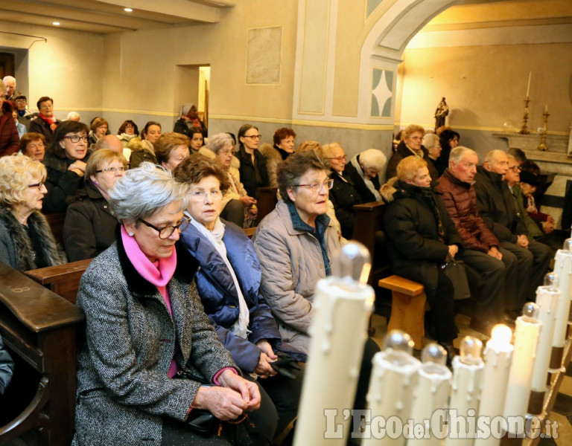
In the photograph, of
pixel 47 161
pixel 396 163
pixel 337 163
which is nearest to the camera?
pixel 47 161

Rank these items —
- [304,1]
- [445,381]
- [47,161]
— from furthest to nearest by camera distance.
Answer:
[304,1] → [47,161] → [445,381]

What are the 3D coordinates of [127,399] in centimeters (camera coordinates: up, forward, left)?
(-53, 163, 48)

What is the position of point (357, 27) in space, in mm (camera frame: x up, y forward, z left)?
(2358, 6539, -858)

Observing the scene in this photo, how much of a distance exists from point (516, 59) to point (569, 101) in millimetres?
1168

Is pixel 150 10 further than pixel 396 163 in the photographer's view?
Yes

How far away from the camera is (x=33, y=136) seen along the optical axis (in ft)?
14.4

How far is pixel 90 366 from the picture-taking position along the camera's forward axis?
5.61 ft

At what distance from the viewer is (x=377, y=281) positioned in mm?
4191

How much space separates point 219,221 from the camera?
2.53 m

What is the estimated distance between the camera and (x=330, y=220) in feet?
9.39

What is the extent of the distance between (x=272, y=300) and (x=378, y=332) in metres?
1.72

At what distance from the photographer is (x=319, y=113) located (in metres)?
7.05

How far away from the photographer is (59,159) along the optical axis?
11.7 feet

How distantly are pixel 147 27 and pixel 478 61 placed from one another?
597 centimetres

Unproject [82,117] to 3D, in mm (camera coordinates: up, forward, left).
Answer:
(2115, 10805, 4060)

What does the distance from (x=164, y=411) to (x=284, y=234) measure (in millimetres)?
1122

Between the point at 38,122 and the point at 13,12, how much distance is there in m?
3.64

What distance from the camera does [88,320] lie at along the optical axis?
64.1 inches

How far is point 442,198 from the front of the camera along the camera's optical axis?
14.1 feet

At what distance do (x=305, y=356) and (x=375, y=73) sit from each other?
4.94 m

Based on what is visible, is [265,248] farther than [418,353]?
No

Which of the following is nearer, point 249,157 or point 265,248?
point 265,248
